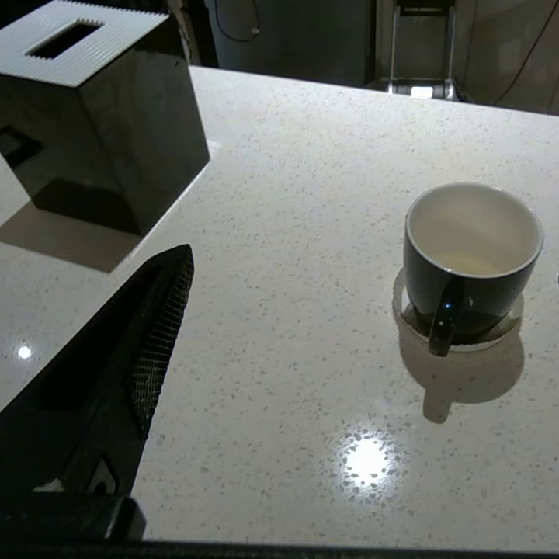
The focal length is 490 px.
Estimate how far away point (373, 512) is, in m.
0.309
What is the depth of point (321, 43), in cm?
163.4
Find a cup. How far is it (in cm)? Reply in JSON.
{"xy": [473, 239], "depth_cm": 35.7}
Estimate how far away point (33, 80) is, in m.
0.365
